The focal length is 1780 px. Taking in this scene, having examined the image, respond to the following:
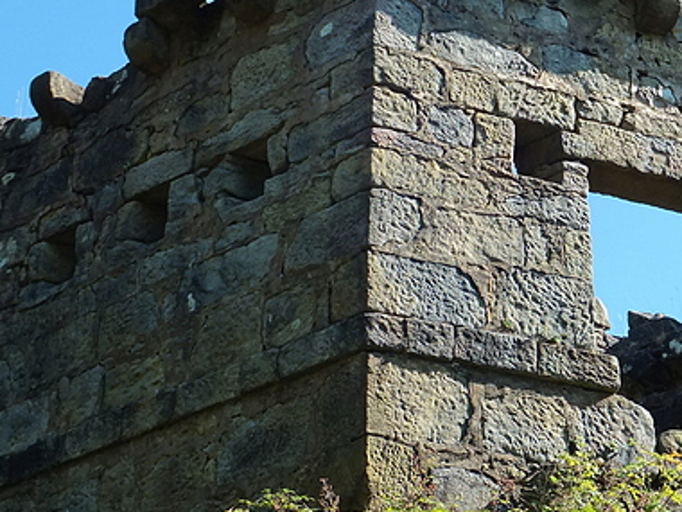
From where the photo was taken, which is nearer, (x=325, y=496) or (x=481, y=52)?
(x=325, y=496)

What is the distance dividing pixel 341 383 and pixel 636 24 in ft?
7.99

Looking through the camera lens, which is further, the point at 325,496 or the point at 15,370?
the point at 15,370

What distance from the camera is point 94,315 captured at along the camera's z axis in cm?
819

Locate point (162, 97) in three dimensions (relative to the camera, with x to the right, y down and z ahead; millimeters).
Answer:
(-832, -739, 8434)

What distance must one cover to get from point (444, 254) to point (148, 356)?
4.85 ft

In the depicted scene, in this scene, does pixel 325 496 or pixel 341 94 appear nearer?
pixel 325 496

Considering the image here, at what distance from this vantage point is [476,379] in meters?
6.86

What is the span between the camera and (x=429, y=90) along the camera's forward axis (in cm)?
748

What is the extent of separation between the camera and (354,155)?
726cm

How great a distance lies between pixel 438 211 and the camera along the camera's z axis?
23.6 ft

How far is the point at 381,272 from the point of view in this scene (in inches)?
273

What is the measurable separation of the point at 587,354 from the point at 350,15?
5.90ft

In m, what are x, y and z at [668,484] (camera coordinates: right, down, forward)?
(1.26, 0.88, 6.79)

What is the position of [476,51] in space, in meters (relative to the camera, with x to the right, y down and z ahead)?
(0.58, -0.88, 7.66)

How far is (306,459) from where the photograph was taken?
678 cm

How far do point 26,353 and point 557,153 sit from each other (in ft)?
8.91

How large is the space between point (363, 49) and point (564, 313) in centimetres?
140

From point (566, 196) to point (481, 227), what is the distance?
443 millimetres

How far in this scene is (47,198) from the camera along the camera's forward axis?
29.0 feet

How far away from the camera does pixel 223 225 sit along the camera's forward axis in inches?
305
